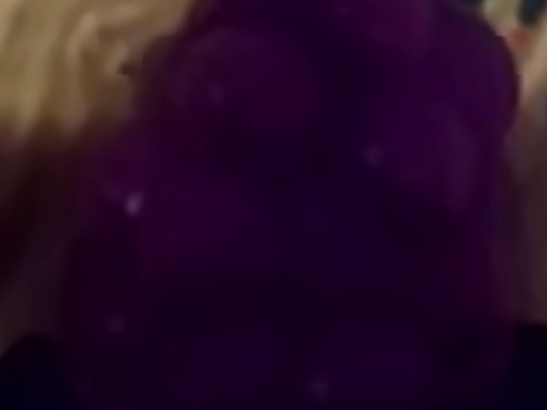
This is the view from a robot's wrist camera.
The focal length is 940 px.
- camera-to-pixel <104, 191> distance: 0.109 metres
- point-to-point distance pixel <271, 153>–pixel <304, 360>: 0.023 metres
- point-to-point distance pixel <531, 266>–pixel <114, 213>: 0.070 metres
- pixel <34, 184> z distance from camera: 0.138 metres
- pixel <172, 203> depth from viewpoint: 0.102 metres
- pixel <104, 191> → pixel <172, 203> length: 0.011 metres
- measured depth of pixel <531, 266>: 0.144 metres
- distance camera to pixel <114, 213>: 0.108 metres
